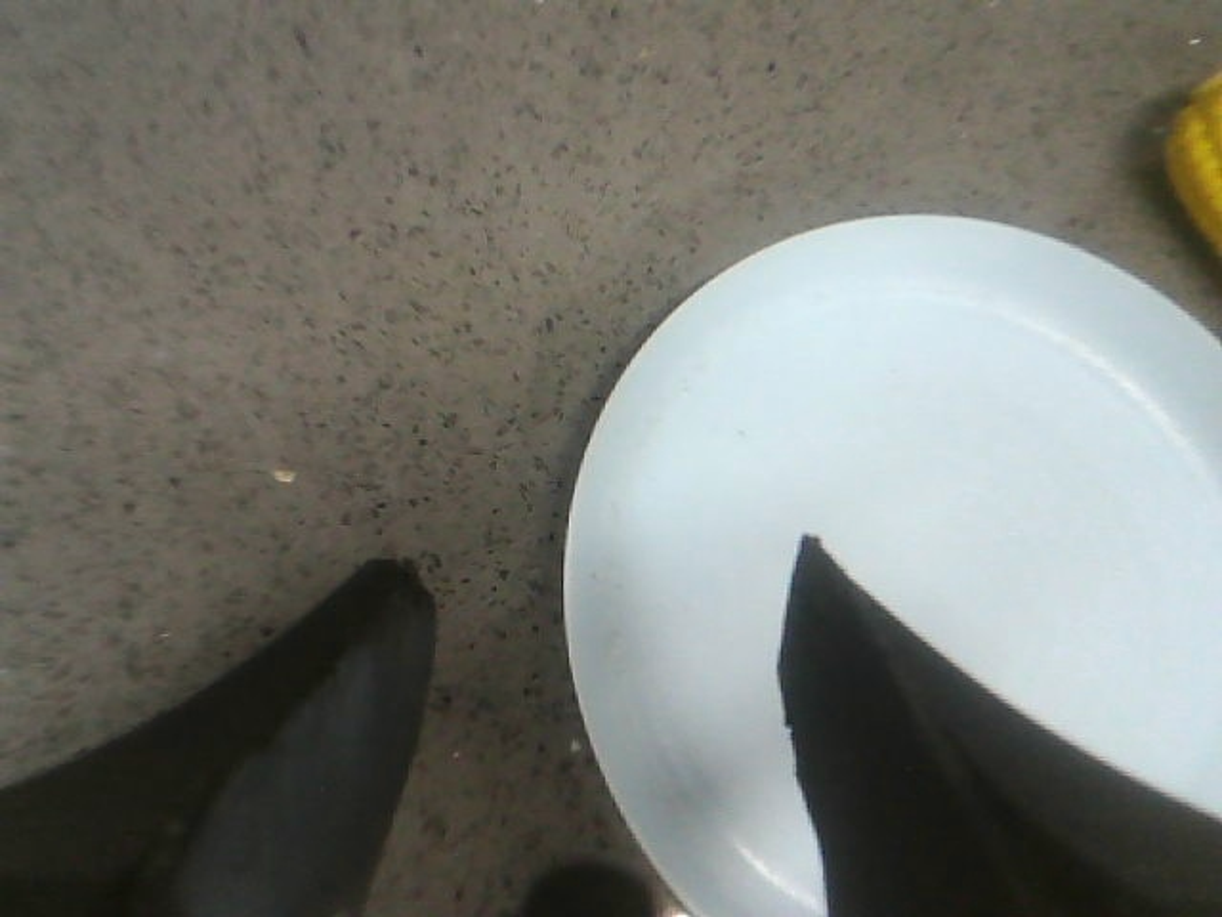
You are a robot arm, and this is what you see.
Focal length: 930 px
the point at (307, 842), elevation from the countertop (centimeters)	11.6
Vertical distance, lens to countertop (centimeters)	21.2
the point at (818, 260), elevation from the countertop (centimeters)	1.9
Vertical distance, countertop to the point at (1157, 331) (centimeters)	1.8
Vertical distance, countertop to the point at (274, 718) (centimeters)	12.5
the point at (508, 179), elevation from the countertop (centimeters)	0.0
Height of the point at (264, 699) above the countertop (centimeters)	12.1
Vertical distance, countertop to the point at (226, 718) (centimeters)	12.4
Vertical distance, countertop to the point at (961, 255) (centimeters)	1.8
